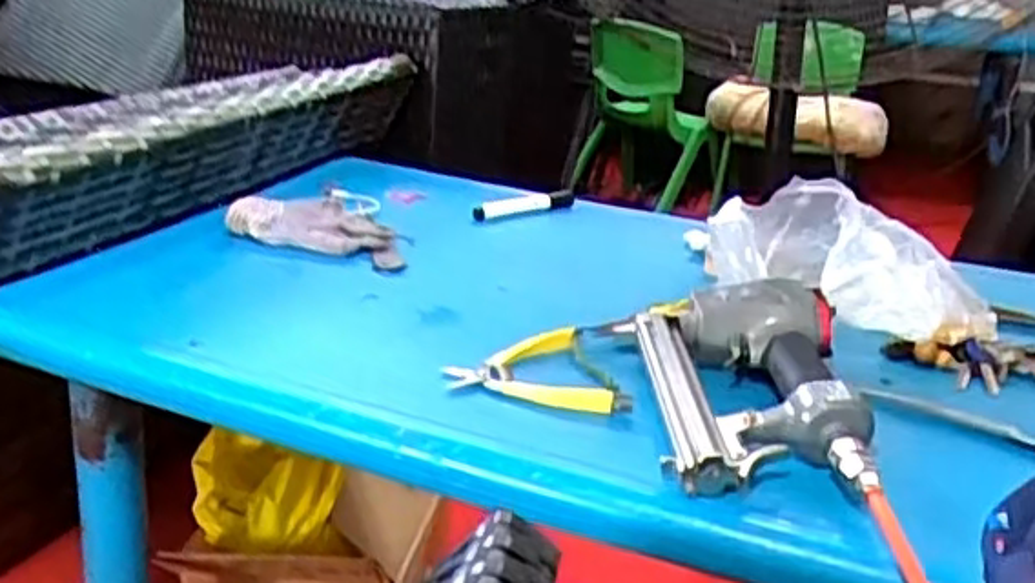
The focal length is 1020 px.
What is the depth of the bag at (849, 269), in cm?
88.0
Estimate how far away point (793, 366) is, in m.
0.716
